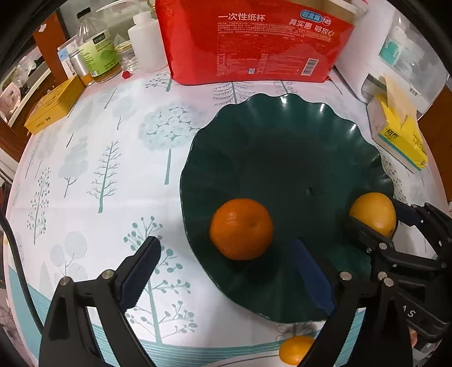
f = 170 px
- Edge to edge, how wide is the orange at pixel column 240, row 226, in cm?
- 4 cm
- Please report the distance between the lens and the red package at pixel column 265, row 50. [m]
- 0.17 m
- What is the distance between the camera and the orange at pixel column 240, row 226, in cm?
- 11 cm
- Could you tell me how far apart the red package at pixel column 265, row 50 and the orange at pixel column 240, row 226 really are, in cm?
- 22 cm
